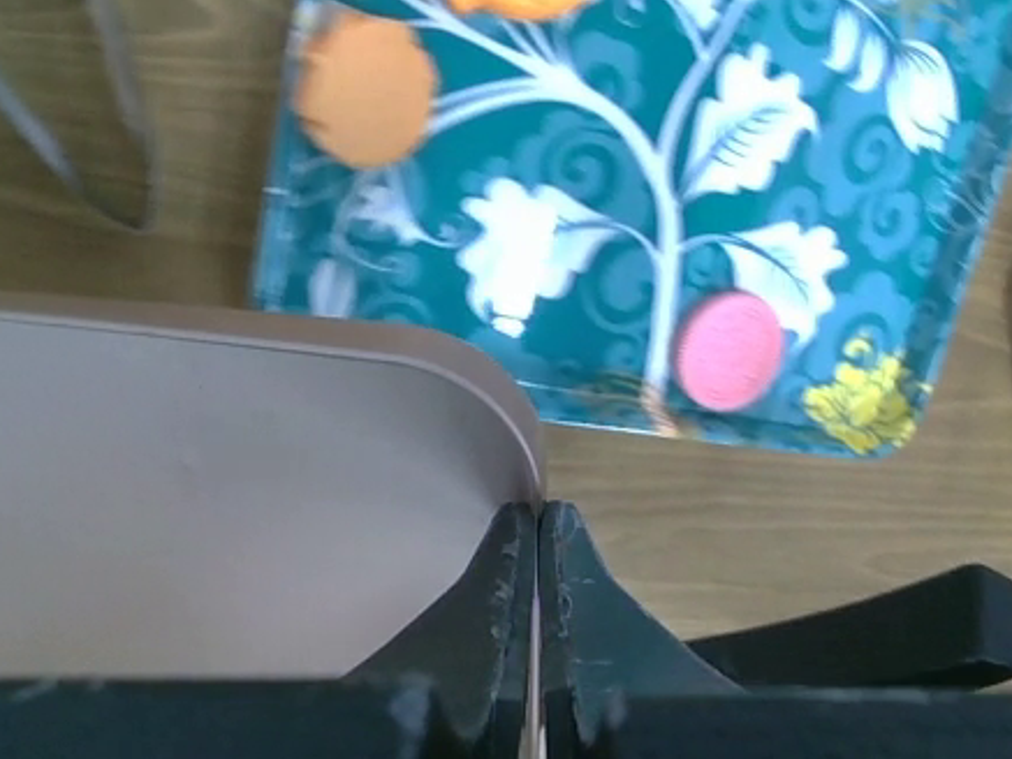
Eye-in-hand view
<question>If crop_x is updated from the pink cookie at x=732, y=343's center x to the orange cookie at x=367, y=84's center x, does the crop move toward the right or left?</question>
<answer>left</answer>
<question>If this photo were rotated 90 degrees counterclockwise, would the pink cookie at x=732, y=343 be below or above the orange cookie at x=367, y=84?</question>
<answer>above</answer>
